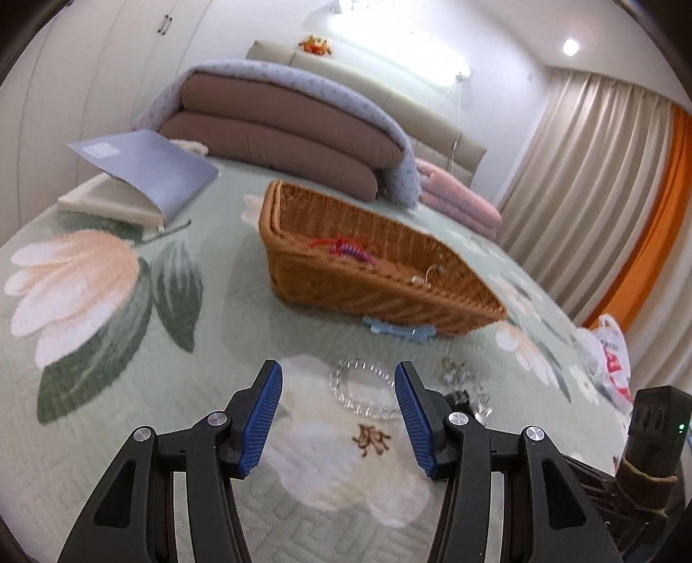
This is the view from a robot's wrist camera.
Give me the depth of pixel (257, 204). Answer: It's roughly 15.6 inches from the lens.
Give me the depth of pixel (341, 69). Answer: It's roughly 52.6 inches from the lens.
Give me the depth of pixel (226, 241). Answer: It's roughly 10.8 inches from the lens.
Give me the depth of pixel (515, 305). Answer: It's roughly 22.9 inches from the lens.
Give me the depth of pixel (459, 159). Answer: It's roughly 71.9 inches from the lens.
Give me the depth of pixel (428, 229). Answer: It's roughly 32.2 inches from the lens.
